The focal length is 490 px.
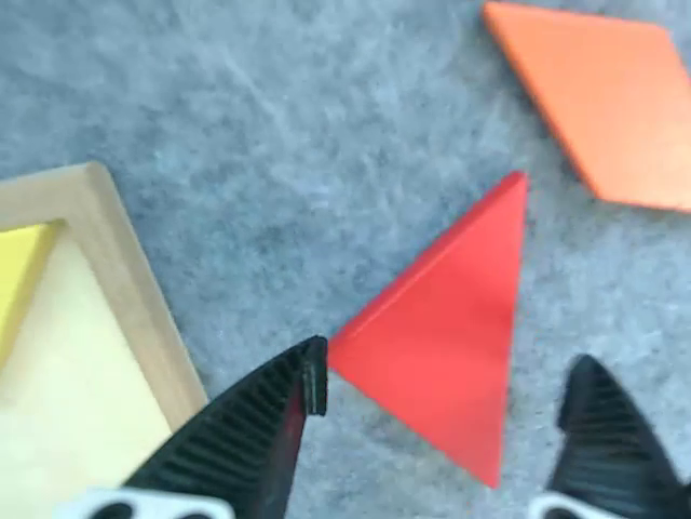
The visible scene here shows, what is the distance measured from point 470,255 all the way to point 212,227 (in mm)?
64

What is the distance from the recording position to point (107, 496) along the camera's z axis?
0.231ft

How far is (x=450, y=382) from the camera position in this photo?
0.131 metres

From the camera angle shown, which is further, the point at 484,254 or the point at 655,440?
the point at 484,254

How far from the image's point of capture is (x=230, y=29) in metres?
0.103

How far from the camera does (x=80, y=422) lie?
0.480 feet

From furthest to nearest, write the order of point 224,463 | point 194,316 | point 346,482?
point 346,482 > point 194,316 > point 224,463

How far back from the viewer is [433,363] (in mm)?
128

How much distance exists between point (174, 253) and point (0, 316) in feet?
0.146

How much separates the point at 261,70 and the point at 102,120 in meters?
0.039

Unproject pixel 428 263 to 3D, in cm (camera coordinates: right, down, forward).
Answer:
(1.7, 0.1, 11.7)

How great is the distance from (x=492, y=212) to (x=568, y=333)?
4.6cm

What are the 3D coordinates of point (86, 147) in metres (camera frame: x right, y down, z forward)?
(-0.063, -0.026, 0.114)

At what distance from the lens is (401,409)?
13.4 centimetres

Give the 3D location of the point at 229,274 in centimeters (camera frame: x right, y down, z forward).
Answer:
(-3.3, 0.4, 12.7)

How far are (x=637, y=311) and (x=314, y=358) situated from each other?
8.5 centimetres

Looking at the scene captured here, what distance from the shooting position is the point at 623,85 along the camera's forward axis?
99 mm

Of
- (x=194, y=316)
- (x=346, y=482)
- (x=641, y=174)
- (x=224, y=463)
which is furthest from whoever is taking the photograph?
(x=346, y=482)

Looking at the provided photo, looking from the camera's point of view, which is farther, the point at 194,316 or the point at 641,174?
the point at 194,316

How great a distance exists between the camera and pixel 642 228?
118mm

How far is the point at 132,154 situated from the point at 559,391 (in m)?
0.129

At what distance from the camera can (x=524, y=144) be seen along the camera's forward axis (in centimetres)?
11.1

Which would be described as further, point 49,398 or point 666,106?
point 49,398
